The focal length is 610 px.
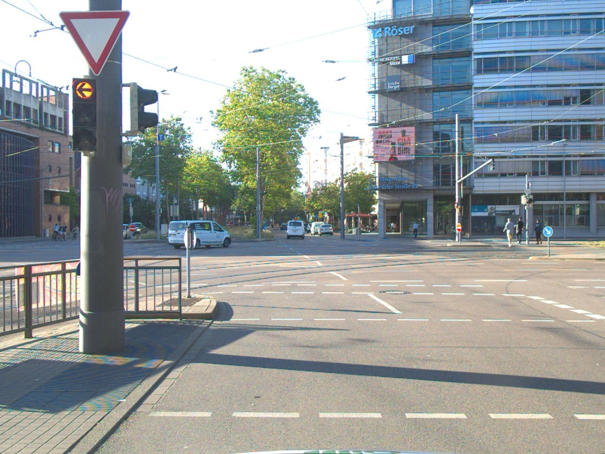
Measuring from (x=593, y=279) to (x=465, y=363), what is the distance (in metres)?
12.0

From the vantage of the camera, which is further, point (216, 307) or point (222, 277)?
point (222, 277)

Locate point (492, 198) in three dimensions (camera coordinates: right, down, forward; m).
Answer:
(19.43, -2.81, 61.87)

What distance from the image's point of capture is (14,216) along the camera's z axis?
7322cm

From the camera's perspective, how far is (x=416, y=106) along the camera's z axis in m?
63.1

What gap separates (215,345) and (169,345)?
573 mm

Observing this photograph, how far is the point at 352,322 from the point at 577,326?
3.51 metres

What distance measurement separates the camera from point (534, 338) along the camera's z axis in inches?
331

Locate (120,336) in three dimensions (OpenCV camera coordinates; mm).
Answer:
(-2210, 1270, 7469)

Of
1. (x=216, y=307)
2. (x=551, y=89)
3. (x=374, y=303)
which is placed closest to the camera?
(x=216, y=307)

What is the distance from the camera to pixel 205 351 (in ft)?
25.2

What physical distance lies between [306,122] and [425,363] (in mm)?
60378

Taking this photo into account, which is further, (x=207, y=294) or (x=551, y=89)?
(x=551, y=89)

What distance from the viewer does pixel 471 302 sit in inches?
485

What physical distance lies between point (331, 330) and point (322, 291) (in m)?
5.34

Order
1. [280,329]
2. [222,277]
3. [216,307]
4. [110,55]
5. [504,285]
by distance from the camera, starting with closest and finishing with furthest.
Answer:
[110,55] < [280,329] < [216,307] < [504,285] < [222,277]

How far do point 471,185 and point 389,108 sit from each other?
11699mm

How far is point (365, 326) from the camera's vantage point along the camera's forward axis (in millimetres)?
9335

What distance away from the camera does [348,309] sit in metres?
11.2

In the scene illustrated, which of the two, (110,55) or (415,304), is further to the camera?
(415,304)

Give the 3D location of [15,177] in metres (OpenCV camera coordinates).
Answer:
(-34.07, -5.59, 73.58)

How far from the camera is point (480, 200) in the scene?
62.2m

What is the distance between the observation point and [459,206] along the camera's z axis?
58.0 meters
